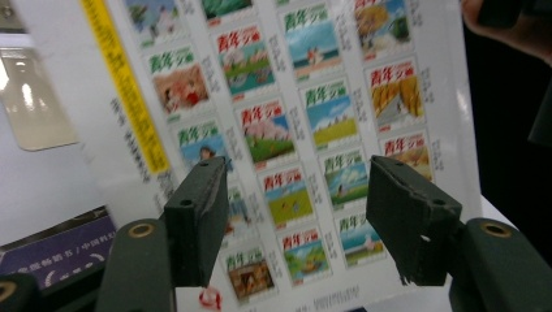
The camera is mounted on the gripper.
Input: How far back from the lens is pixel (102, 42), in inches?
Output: Roughly 5.4in from the viewpoint.
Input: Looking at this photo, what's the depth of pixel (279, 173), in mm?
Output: The camera is 160mm from pixel (279, 173).
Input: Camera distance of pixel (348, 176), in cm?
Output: Close to 16.3cm.
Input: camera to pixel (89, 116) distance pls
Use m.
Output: Maybe 0.146m.
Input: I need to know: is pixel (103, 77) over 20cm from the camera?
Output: no
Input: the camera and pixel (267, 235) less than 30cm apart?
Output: yes
